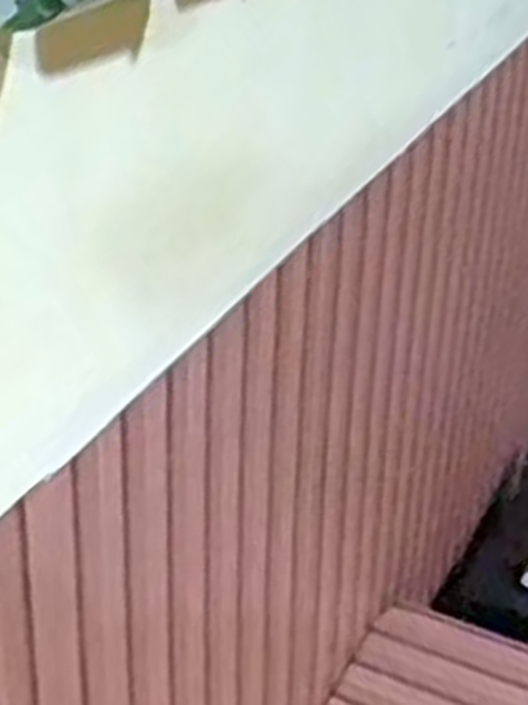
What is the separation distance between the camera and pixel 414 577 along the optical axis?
126.4 centimetres

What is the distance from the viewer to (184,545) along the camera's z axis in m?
0.742

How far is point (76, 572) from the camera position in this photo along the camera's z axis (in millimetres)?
627

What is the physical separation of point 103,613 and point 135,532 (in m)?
0.044

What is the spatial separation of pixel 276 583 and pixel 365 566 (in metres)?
0.229

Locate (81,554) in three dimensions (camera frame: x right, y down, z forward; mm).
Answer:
(-89, 98, 627)

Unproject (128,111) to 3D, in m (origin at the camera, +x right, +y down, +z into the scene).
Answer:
(-0.060, -0.106, 0.558)

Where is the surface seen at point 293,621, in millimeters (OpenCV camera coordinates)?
(22, 203, 981)

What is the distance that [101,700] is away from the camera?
69.3cm

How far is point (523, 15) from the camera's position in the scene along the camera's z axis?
114.9 centimetres

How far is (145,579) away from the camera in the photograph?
704 millimetres

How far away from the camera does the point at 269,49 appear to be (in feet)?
2.175

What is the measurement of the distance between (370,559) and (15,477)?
0.640 meters

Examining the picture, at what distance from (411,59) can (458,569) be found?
708mm

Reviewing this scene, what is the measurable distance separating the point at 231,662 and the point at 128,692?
15.1 cm

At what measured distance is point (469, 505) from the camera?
56.33 inches

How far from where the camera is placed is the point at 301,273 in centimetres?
78.4
